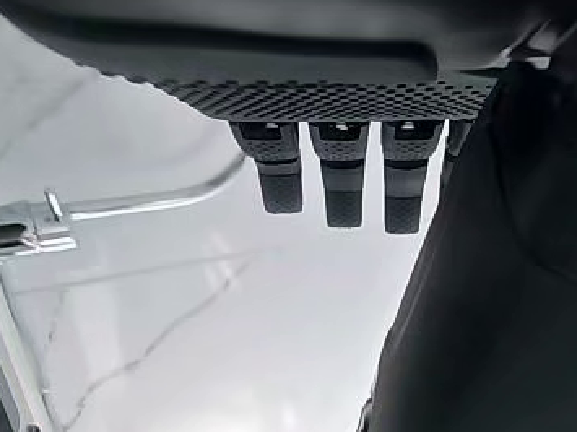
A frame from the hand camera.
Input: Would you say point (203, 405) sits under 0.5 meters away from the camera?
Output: No.
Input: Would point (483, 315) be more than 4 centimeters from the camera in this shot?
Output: Yes.
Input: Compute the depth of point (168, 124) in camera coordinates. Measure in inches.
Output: 26 inches.
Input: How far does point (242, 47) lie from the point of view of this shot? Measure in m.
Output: 0.07 meters.
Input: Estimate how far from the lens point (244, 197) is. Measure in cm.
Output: 75 centimeters.
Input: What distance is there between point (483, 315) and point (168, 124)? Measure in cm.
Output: 63 centimeters.
